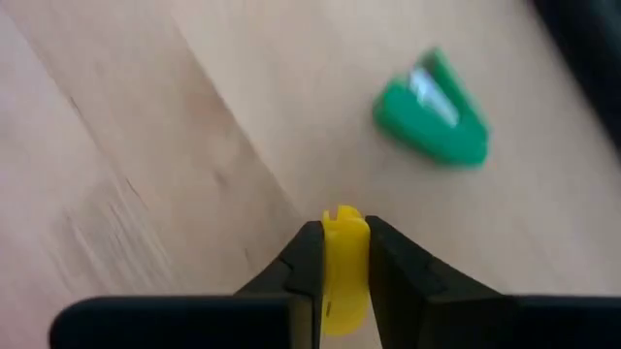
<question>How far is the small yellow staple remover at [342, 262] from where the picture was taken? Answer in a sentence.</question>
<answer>The range from the camera to the small yellow staple remover at [342, 262] is 9.3 centimetres.</answer>
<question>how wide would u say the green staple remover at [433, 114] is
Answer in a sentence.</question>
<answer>The width across the green staple remover at [433, 114] works out to 2.4 centimetres.</answer>
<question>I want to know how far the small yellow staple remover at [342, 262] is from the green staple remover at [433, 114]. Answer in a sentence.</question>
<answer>Taking depth into account, the small yellow staple remover at [342, 262] and the green staple remover at [433, 114] are 5.3 centimetres apart.</answer>
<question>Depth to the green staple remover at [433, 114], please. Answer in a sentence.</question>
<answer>The distance from the camera to the green staple remover at [433, 114] is 9.6 centimetres.</answer>
